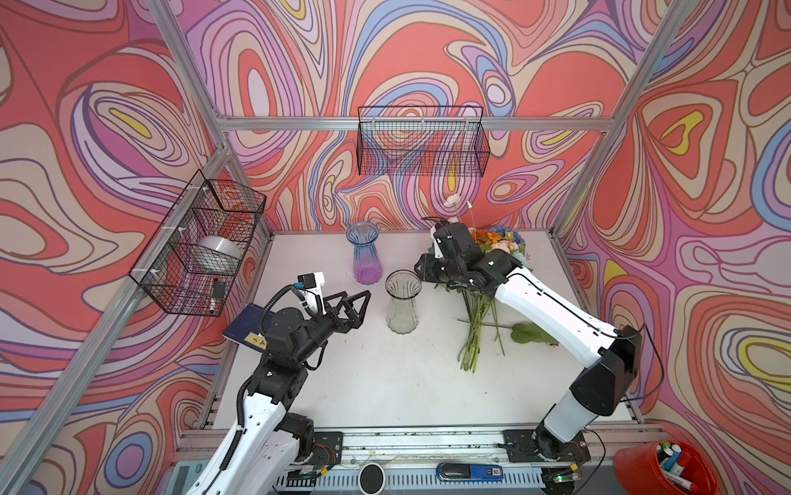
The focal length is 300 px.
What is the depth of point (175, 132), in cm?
76.7
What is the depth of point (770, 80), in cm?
55.4
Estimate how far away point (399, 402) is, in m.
0.82
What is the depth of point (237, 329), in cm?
94.0
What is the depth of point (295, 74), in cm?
84.6
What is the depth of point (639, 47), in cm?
80.4
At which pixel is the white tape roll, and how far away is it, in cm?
(219, 254), 71.3 cm
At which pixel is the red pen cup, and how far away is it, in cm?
(667, 466), 66.6 cm
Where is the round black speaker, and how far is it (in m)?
(371, 477), 0.663 m
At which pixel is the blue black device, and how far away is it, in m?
(450, 472), 0.665 m
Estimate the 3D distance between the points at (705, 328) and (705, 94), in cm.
52.2
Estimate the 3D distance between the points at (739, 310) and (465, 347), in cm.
58.4
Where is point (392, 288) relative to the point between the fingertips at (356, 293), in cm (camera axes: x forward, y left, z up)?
12.3, -8.3, -0.2
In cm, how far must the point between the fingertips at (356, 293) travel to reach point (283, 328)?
21.8
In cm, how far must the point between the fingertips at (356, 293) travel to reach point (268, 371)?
25.1
